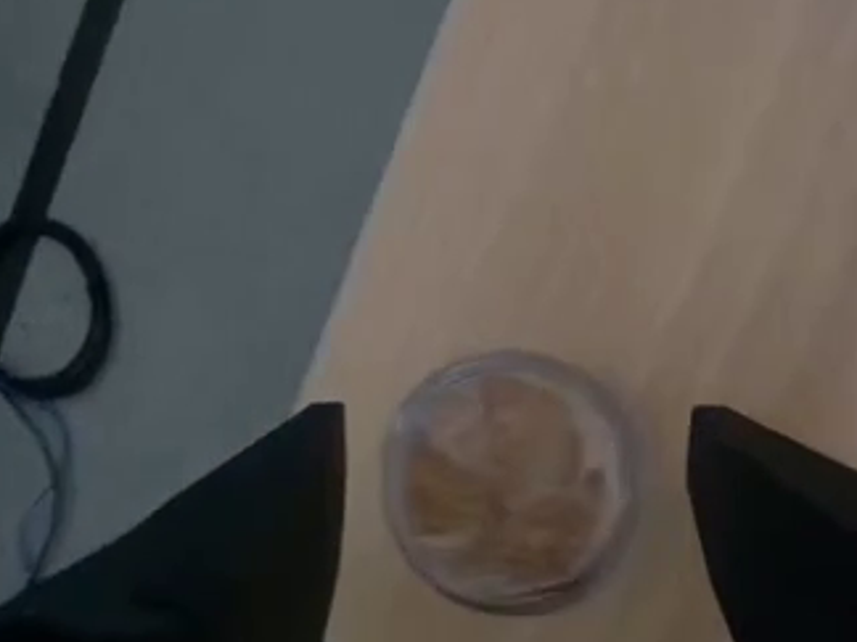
camera depth of the pale little jar at pixel (503, 482): 17.3 cm
the pale little jar at pixel (503, 482) grasp width: 5.1 cm
